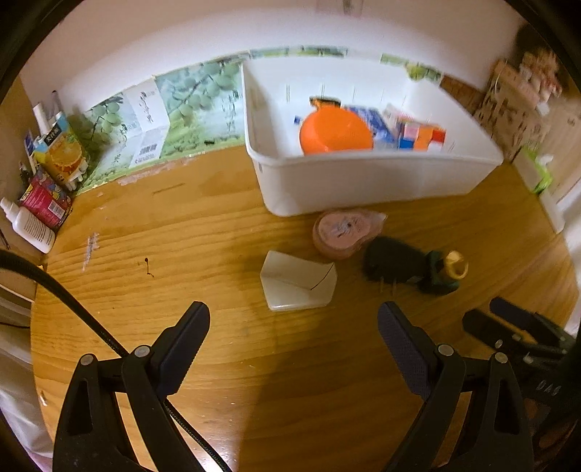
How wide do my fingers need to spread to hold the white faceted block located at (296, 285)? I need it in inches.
1.6 inches
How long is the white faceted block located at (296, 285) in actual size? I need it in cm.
5.7 centimetres
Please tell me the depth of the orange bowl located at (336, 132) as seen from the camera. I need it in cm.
18.3 centimetres
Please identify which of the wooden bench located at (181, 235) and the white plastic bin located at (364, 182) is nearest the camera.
the white plastic bin
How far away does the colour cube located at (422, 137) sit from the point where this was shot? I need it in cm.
20.1 centimetres
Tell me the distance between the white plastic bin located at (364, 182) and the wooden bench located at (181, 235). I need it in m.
0.183 metres
